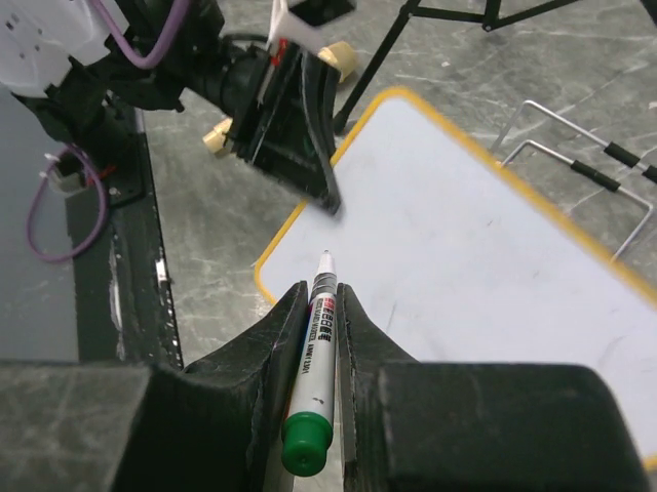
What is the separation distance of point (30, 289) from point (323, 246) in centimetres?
42.7

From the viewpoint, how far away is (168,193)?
54.0cm

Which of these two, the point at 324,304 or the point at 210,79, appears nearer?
the point at 324,304

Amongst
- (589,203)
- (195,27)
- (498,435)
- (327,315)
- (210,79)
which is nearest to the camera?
(498,435)

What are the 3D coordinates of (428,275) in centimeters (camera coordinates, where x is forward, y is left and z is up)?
(28.7, -6.5, -2.2)

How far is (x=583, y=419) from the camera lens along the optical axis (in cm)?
3.2

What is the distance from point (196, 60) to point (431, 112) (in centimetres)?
20.6

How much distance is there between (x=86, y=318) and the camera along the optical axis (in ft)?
1.57

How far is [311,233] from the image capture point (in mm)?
330

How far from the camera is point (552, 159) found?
18.25 inches

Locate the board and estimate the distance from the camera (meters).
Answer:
[462, 236], 0.274 meters

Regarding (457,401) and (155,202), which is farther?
(155,202)

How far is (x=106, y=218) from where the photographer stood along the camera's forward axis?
535 millimetres

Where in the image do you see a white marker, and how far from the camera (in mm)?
[316,359], 104 mm

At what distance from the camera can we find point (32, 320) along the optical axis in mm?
491

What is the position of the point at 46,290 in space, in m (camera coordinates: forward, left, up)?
(0.505, 0.366, -0.059)

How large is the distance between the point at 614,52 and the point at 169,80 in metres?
0.54

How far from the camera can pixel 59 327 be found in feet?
1.58

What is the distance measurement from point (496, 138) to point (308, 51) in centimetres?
28.7
